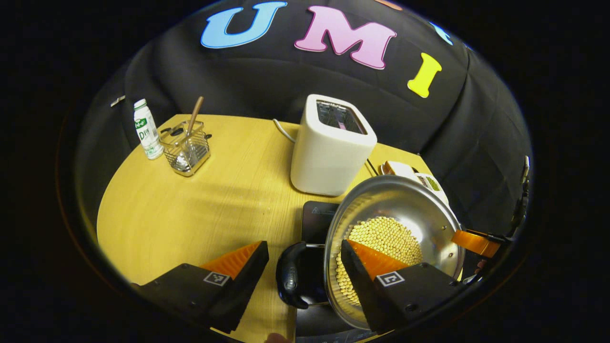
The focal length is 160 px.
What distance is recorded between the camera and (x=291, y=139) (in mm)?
446

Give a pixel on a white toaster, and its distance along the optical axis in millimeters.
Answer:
(331, 147), 220 millimeters

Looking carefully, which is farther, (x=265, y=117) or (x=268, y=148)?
(x=265, y=117)

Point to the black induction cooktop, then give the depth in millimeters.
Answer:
(317, 216), 229 millimeters

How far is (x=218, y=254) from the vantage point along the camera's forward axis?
0.185 meters

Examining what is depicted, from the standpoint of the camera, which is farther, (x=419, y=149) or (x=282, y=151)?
(x=419, y=149)

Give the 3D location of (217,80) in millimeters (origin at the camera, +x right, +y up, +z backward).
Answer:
(-369, 435, -422)

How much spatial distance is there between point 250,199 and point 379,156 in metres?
0.407

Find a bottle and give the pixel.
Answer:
(147,128)

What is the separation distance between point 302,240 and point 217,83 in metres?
0.682

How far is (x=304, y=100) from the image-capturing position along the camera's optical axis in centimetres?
55.1

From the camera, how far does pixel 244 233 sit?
228 mm

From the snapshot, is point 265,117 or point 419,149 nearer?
point 265,117

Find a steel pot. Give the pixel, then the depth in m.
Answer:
(405,200), 0.225 m

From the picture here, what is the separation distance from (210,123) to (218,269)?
546mm

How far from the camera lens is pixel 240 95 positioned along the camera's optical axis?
0.507 meters

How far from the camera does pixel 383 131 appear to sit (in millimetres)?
662

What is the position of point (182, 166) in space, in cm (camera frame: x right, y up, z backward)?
(-27.3, 2.1, -25.2)

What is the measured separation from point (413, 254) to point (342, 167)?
8.71 inches

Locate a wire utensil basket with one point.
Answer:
[186,146]

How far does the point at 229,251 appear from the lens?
0.196 metres

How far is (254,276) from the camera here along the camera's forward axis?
9.3cm
